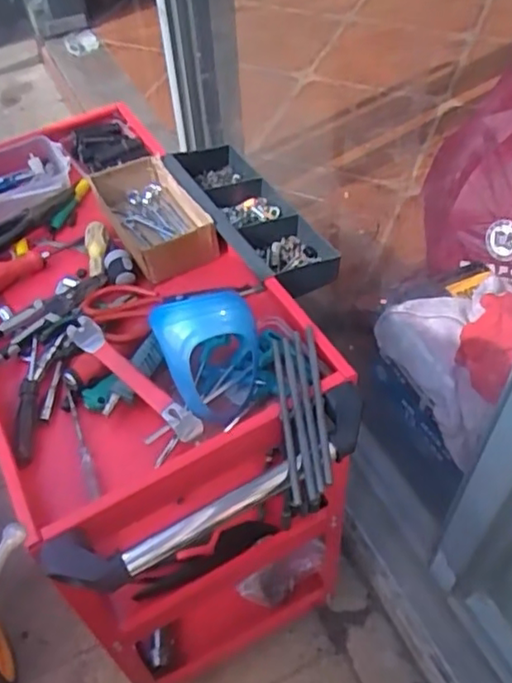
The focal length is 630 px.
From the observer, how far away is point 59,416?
2.285ft

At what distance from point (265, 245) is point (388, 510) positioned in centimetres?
52.8

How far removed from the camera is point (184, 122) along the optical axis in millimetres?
1361

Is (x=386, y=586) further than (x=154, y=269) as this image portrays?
Yes

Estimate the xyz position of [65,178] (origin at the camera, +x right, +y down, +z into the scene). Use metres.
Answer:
(-0.283, -0.243, 0.923)

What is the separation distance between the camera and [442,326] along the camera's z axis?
935mm

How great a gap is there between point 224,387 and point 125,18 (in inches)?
75.94

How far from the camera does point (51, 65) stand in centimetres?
228.3

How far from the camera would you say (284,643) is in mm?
1146

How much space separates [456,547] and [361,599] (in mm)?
301

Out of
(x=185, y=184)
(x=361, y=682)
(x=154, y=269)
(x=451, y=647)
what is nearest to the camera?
(x=154, y=269)

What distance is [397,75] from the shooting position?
6.754ft

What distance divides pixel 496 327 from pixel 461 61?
4.460 ft

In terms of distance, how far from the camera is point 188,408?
66.0 centimetres

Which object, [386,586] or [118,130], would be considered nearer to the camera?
[118,130]

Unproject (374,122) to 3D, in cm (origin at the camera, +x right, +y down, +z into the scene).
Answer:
(33.1, -61.4, 173.9)

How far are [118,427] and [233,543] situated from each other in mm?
329

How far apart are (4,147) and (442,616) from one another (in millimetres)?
985

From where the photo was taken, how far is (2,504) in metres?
1.328

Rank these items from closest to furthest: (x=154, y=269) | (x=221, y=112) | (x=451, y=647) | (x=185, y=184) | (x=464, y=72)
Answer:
(x=154, y=269)
(x=185, y=184)
(x=451, y=647)
(x=221, y=112)
(x=464, y=72)

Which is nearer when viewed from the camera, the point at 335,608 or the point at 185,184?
the point at 185,184

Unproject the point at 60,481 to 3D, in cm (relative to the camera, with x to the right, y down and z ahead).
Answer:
(-19.6, 13.9, 64.6)

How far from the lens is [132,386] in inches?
26.70
